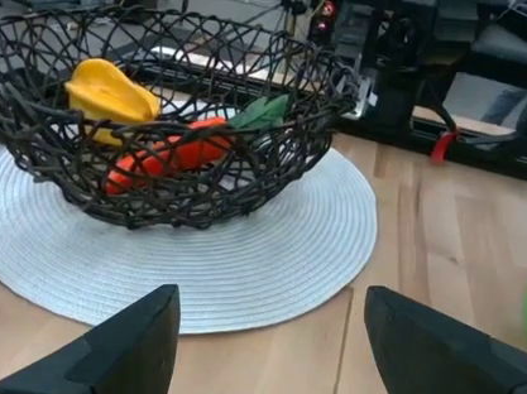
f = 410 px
how much further does the gripper need to advance to be level with the basket seen at (157, 126)
(A) 8.2 centimeters
(B) 14.8 centimeters

B

lateral offset of the basket seen at (157, 126) from the gripper fingers?
(A) left: 5.7 centimeters
(B) right: 5.7 centimeters

A

